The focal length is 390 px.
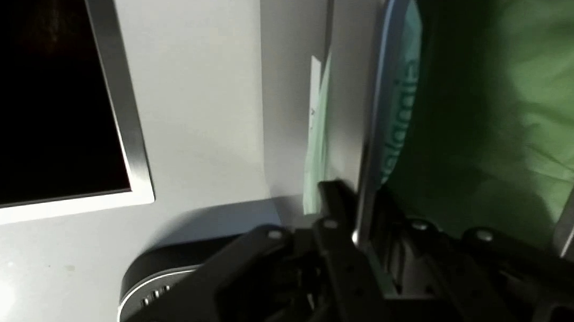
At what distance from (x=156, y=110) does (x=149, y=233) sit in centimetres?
12.9

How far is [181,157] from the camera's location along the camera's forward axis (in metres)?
0.350

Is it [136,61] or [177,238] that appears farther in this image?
[177,238]

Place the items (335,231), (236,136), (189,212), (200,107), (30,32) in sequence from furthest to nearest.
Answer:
(189,212), (236,136), (200,107), (30,32), (335,231)

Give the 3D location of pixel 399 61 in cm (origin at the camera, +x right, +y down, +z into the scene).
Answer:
(3.8, -3.4, 13.4)

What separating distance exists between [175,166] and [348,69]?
247 millimetres

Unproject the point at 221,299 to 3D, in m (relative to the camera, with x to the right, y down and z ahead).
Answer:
(-0.016, 0.033, 0.092)

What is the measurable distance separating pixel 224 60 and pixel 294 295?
0.786ft

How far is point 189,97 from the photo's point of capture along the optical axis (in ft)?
1.071

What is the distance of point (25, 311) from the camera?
38.3cm

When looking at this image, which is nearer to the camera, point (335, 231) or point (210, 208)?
point (335, 231)

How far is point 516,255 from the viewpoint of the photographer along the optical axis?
0.365ft

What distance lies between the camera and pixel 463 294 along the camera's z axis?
0.289ft

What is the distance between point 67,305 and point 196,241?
148 millimetres

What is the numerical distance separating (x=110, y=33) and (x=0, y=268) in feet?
0.804

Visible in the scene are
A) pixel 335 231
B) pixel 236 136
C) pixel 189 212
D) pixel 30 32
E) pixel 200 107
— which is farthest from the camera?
pixel 189 212

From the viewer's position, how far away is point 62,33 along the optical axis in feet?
0.917

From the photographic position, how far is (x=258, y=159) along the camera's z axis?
37.2cm

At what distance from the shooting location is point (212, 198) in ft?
1.246

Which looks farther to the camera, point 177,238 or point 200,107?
point 177,238

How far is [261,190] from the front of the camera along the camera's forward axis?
39.0cm

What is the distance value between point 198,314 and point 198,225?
12.32 inches

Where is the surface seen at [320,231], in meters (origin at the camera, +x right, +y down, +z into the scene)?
(0.011, 0.023, 0.124)
